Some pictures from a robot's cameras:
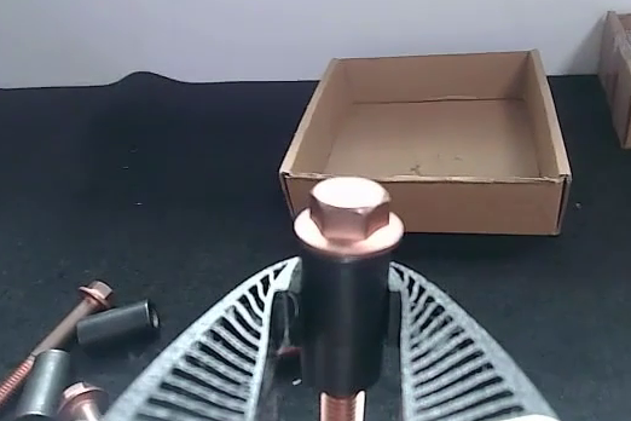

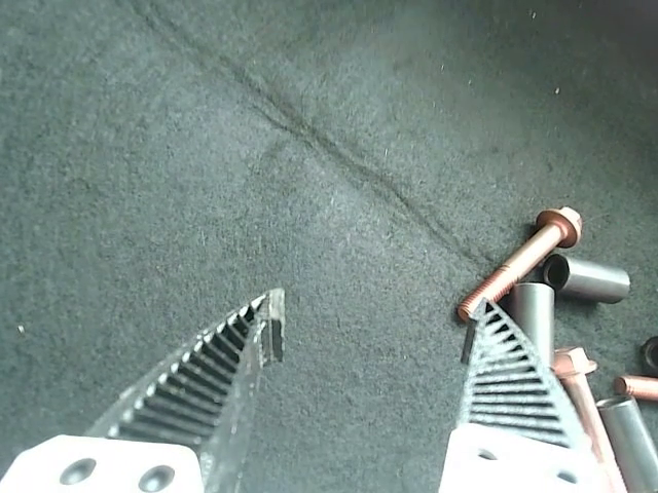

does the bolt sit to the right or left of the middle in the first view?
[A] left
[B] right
A
